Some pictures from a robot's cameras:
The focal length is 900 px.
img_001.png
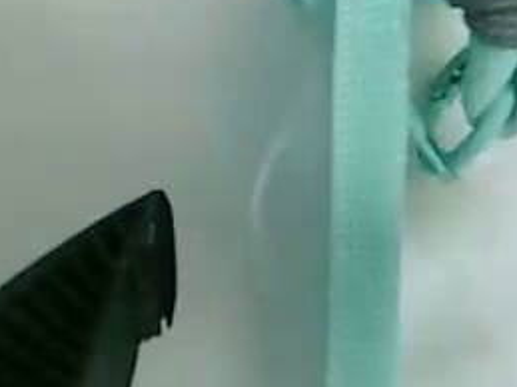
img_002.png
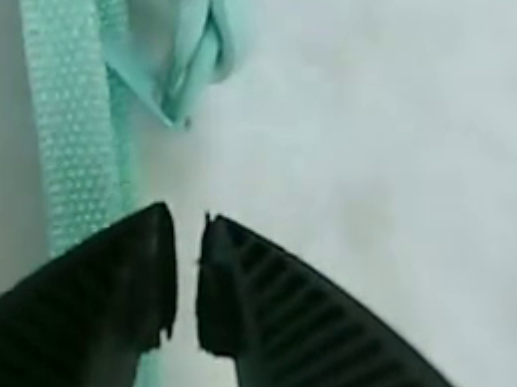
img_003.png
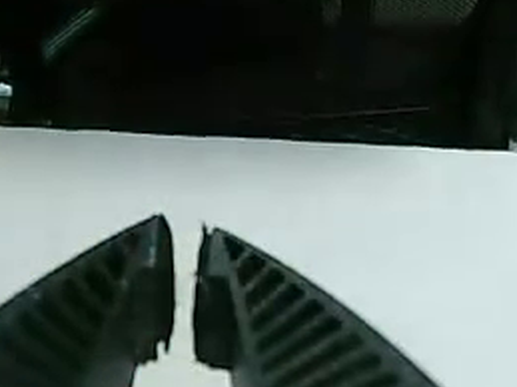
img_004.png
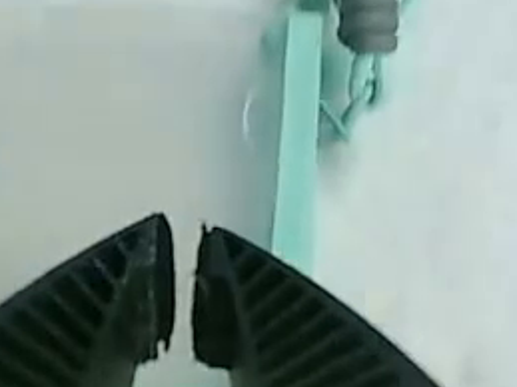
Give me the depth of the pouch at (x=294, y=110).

25.7 centimeters

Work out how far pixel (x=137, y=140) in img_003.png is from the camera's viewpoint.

59.0 centimeters

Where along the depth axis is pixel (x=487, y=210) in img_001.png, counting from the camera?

15.9 centimeters

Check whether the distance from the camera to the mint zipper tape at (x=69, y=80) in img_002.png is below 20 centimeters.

yes

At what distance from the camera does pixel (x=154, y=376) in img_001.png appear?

16.3 centimeters

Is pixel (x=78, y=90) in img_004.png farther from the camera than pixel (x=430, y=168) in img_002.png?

yes

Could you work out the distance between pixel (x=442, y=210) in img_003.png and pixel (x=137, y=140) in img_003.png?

20.1 centimeters

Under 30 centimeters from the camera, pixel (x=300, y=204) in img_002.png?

yes

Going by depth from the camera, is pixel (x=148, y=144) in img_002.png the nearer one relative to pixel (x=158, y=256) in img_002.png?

no

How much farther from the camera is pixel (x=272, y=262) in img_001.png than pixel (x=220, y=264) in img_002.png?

3.5 centimeters

